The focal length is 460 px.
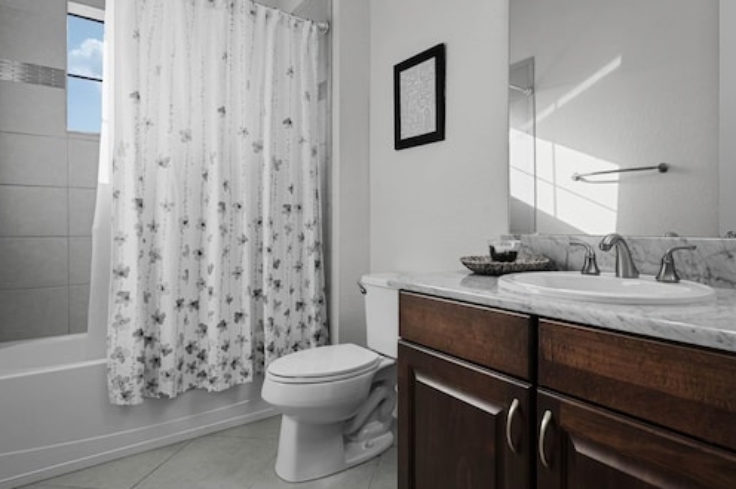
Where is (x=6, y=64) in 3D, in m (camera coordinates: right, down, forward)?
(-1.84, -0.93, 2.49)

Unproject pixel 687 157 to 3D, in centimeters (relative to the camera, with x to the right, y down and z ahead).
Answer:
(87, -24, 116)

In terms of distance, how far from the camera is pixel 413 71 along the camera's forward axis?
2.11 m

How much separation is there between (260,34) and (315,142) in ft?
1.96

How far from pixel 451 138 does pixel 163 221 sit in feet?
4.38

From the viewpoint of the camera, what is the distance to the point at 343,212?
8.05ft

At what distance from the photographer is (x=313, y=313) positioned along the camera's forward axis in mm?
2489

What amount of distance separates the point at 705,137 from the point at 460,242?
0.98 meters

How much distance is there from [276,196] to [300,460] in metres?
1.25

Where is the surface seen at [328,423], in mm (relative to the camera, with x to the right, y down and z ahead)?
(-150, 715, 1875)

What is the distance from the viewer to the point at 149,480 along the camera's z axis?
1.90 meters

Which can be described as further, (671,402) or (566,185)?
(566,185)

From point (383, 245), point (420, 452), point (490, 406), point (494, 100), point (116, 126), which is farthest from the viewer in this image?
point (383, 245)

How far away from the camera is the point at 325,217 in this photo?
2604 millimetres

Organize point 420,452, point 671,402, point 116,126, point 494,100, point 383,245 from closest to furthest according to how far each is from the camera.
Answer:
1. point 671,402
2. point 420,452
3. point 494,100
4. point 116,126
5. point 383,245

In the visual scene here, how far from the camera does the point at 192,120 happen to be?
2.19 m

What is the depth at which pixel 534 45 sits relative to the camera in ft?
5.06

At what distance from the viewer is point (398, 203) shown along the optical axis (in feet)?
7.53

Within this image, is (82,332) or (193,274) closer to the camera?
(193,274)

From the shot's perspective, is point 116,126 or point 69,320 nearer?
point 116,126

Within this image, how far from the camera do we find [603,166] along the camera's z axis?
4.50 feet

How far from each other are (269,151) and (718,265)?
1946 mm

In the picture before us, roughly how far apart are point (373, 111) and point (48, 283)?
1979 mm
